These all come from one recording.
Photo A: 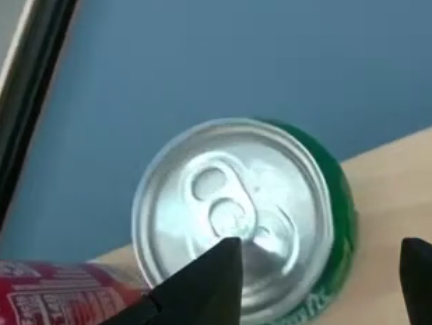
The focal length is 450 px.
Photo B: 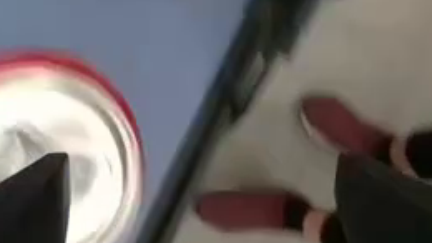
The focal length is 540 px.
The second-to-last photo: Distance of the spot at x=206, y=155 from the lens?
Depth: 0.133 m.
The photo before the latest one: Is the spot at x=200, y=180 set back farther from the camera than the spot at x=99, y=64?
nope
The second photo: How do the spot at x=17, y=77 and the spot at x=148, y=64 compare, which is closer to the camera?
Going with the spot at x=17, y=77.
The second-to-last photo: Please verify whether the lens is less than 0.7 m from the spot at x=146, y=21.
yep
